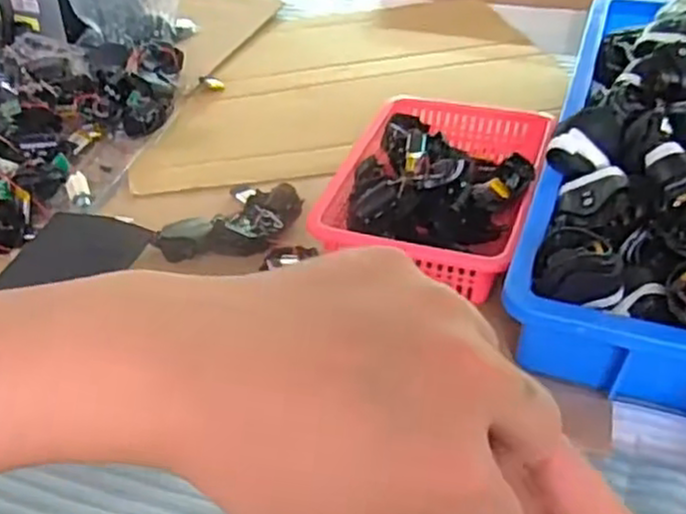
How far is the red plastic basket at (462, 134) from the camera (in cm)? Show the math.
Edge pixels: (330, 179), (516, 246)
Physical size ~ 17.9 cm
Size in pixels = sqrt((516 - 330)**2 + (246 - 179)**2) = 198 px
Focal length ~ 710 px
Depth = focal length * physical size / size in pixels = 710 * 17.9 / 198 = 64.2 cm
